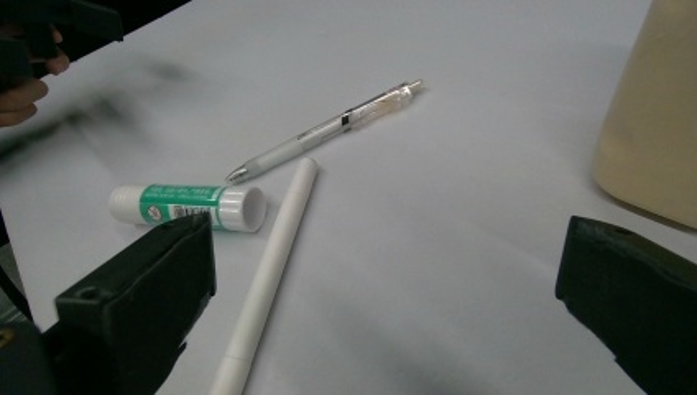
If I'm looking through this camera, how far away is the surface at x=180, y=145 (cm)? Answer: 28.1
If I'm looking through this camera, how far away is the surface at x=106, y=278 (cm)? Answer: 5.8
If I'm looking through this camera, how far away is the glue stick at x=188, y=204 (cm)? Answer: 19.7
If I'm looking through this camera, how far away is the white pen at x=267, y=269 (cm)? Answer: 17.6
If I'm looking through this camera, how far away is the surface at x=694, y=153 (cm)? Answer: 12.4
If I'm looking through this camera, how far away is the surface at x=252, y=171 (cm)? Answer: 23.1
